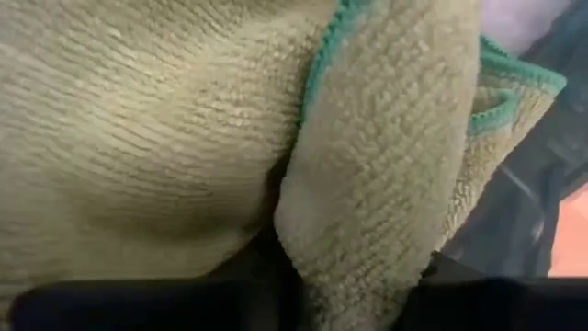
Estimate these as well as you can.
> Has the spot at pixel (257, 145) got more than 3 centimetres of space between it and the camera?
yep
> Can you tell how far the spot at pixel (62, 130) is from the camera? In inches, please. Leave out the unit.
2.5
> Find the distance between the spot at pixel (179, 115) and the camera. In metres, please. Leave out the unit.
0.068
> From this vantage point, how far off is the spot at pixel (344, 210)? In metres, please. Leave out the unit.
0.063
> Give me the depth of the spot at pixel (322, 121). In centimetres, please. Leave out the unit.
6.5
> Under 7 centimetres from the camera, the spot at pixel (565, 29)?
nope
